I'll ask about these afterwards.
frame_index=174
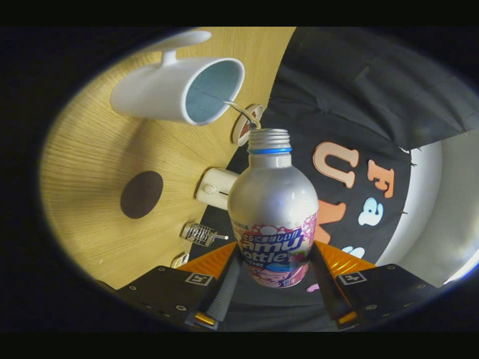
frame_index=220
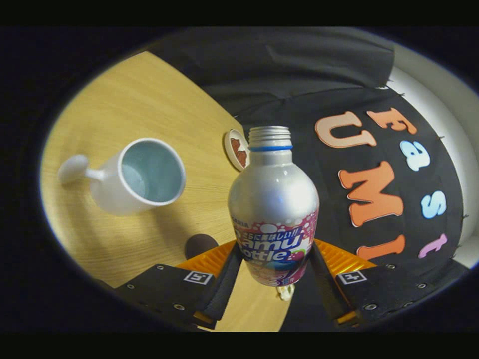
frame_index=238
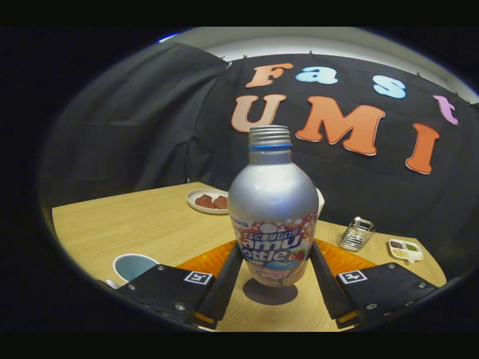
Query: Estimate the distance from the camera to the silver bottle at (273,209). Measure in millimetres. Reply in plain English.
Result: The camera sees the silver bottle at (273,209) at a depth of 90 millimeters.
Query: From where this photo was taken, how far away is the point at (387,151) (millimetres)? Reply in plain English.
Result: The scene depth at the point at (387,151) is 479 millimeters.
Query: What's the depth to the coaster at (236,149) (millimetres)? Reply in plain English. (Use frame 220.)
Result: The z-distance from the camera to the coaster at (236,149) is 563 millimeters.
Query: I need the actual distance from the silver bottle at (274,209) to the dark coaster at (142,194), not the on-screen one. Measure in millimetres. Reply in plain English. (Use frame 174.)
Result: distance from the silver bottle at (274,209) to the dark coaster at (142,194) is roughly 230 millimeters
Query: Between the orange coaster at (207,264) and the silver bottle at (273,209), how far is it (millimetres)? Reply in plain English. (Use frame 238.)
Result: The distance of the silver bottle at (273,209) from the orange coaster at (207,264) is about 68 millimeters.
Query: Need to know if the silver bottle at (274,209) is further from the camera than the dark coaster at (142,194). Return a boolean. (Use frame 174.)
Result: False
